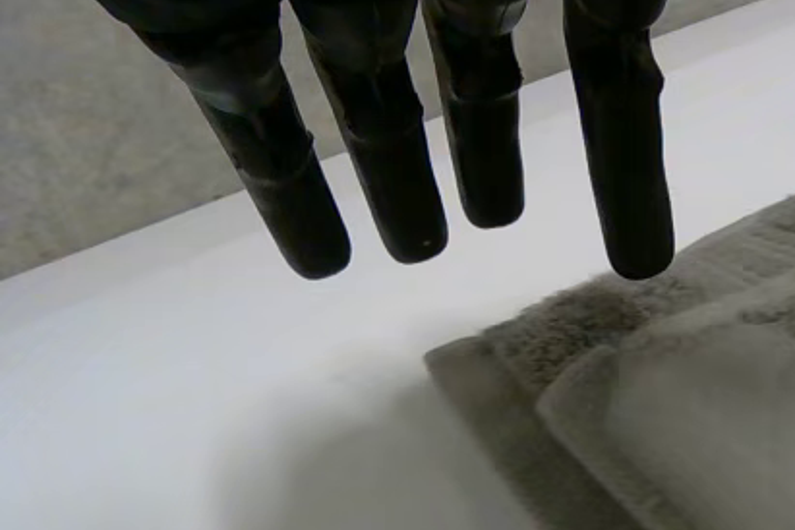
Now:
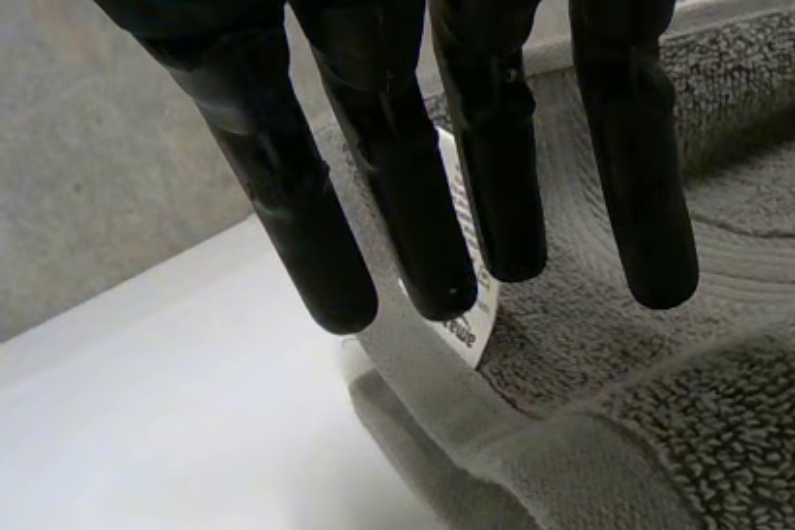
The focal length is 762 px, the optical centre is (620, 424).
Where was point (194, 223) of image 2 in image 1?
[75, 228]
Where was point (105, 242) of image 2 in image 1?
out of view
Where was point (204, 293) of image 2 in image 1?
[65, 316]
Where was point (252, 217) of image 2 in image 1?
[148, 227]
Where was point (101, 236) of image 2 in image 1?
out of view
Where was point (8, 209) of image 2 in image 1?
out of view
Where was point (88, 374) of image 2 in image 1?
out of view
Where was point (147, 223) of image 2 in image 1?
[14, 223]
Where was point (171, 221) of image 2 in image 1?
[45, 223]
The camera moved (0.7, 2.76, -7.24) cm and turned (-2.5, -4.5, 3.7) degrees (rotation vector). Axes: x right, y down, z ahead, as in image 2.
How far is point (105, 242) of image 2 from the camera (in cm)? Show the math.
In image 1: out of view, so can't triangulate
Depth by eye ≈ 54.7 cm
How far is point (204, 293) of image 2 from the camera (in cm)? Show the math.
In image 1: (65, 316)
Lens distortion: small
With the camera's turn undone = (65, 316) rotated by (2.5, 4.5, -3.7) degrees = (142, 321)
Shift in x = 142 - 204 = -62 px
Pixels from centre = 142 - 620 = -478 px
Depth = (focal length × move right - pixels from centre × move ahead) / shift = (762 × 0.7 - (-478) × (-7.24)) / (-62) = (533.4 - 3460.72) / (-62) = -2927.32 / (-62) = 47.2 cm
